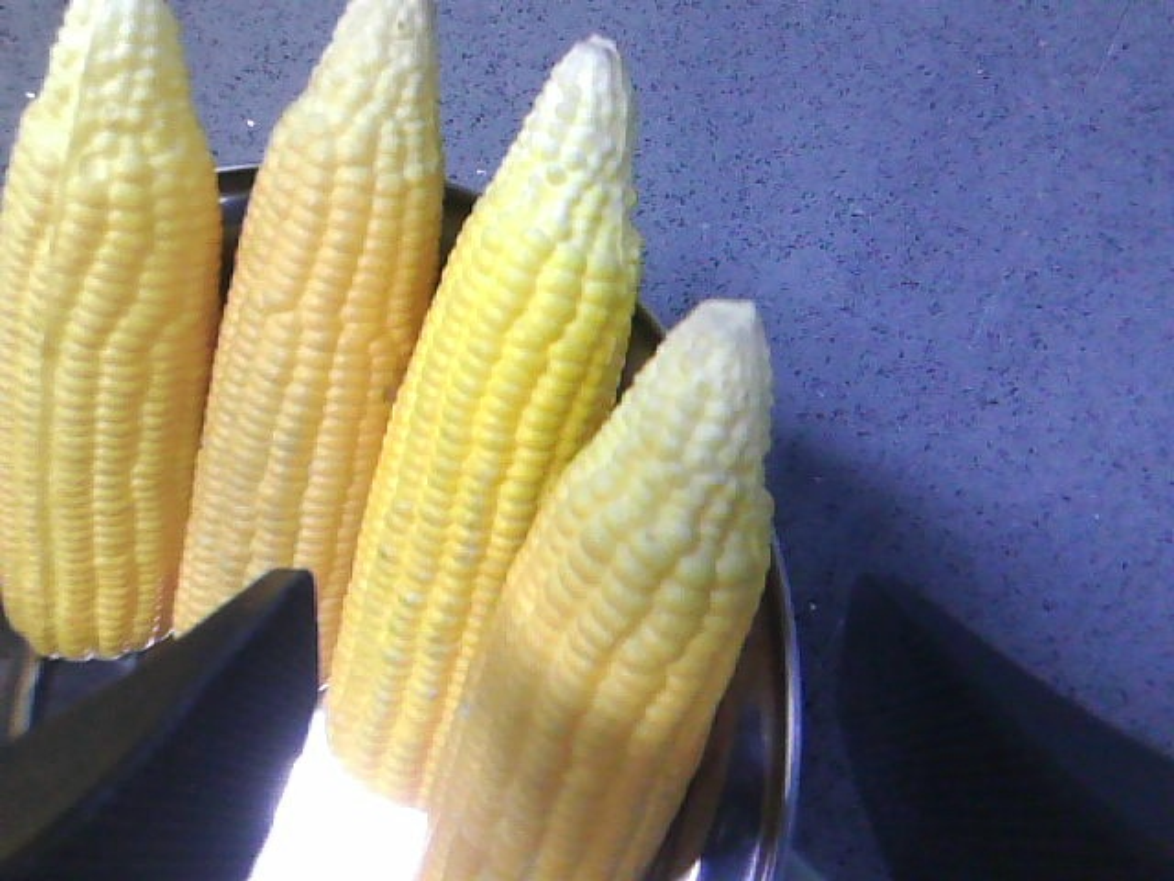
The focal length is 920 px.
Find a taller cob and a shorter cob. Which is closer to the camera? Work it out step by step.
Taller cob: at (112, 210), depth ≈ 18.4 cm
Shorter cob: at (609, 650), depth ≈ 15.8 cm
Compare the depths: 15.8 < 18.4
Closer to the camera: shorter cob
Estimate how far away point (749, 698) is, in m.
0.184
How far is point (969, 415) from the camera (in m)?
0.344
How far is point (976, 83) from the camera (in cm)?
40.1
